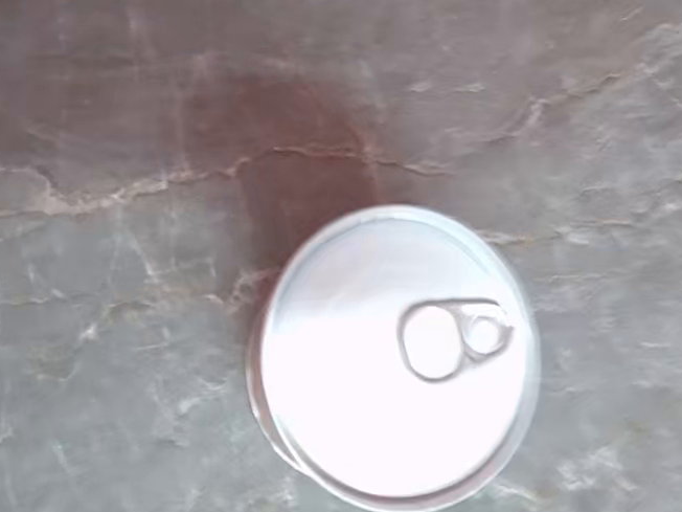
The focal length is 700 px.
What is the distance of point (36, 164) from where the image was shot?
23.7 cm

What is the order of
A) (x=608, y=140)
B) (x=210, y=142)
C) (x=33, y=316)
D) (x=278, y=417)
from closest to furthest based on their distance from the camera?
(x=278, y=417) < (x=33, y=316) < (x=210, y=142) < (x=608, y=140)

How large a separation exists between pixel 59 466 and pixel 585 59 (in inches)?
9.35

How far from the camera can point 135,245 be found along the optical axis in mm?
238

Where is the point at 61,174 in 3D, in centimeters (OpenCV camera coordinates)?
(-9.2, -2.5, 23.7)

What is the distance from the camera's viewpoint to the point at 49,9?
9.71 inches

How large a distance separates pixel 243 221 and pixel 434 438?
102 mm

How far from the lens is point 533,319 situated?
0.26 metres

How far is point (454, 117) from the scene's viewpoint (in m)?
0.27

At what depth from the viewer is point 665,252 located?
274mm

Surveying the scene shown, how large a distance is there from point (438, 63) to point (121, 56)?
114 mm

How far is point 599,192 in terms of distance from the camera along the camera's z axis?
273mm

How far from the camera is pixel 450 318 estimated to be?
190 millimetres

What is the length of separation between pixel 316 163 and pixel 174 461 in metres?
0.11

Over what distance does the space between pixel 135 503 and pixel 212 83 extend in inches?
5.33

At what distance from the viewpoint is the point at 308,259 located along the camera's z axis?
0.18 m

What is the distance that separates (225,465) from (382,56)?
149 millimetres

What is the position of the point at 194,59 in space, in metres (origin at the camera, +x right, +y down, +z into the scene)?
(-0.051, -0.064, 0.253)

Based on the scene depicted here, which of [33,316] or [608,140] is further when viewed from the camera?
[608,140]

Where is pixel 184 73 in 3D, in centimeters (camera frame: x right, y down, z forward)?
(-5.4, -5.9, 25.1)

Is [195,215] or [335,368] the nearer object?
[335,368]

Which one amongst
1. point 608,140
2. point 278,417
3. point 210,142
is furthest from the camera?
point 608,140

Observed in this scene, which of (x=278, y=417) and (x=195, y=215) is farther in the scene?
(x=195, y=215)
